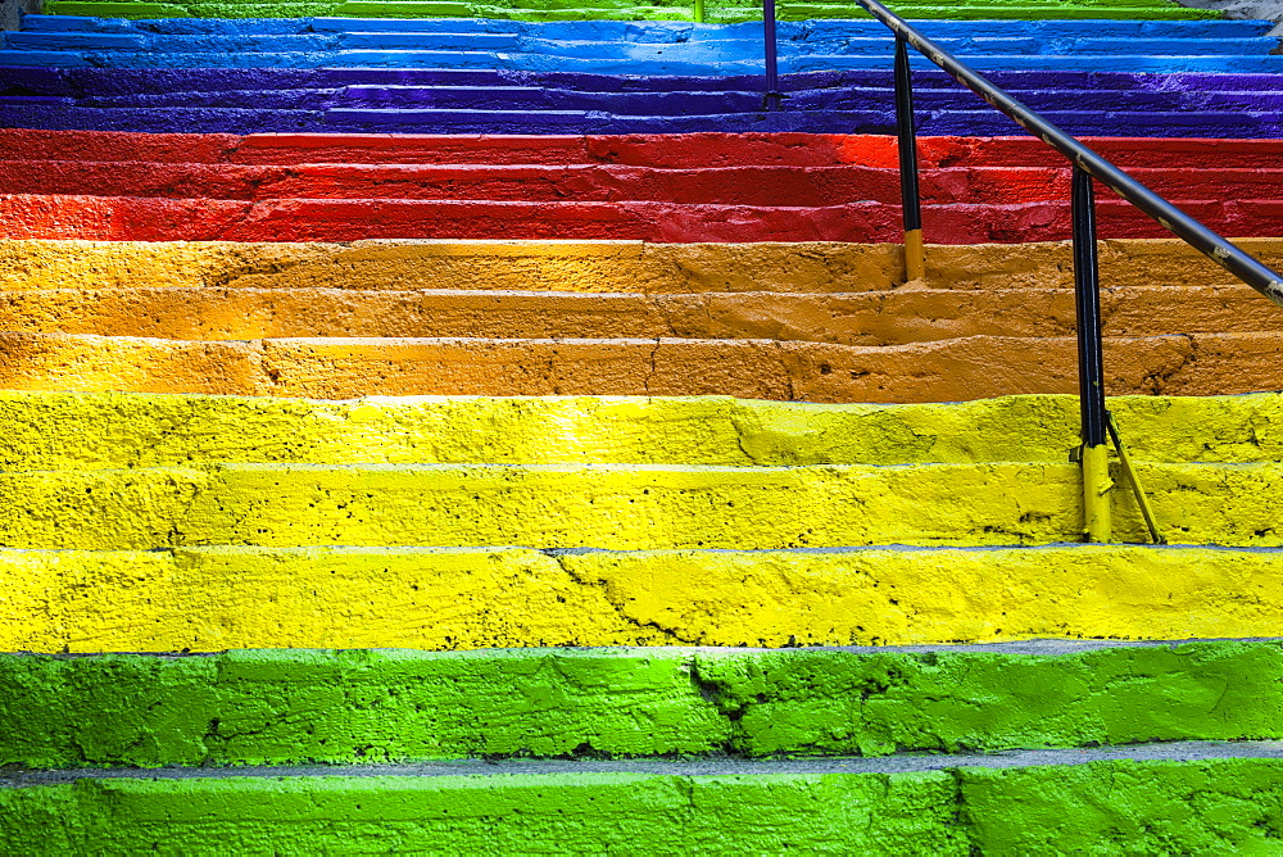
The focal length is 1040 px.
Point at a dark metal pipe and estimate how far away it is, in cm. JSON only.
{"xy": [1091, 362], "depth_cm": 198.7}
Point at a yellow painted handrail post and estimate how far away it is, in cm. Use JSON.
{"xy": [1097, 493], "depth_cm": 197.2}
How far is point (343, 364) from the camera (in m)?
2.340
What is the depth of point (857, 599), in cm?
183.8
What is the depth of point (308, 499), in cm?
195.8
